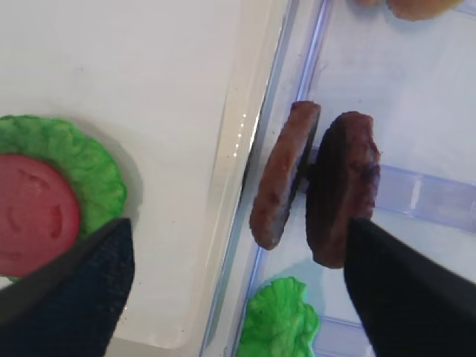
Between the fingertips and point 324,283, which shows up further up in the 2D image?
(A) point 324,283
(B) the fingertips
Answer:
B
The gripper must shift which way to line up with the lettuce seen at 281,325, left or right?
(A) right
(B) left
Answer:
A
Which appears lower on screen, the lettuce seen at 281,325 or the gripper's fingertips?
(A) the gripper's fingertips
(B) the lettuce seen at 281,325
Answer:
B
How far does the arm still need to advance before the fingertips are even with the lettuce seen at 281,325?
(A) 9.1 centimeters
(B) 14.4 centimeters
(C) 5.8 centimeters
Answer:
A
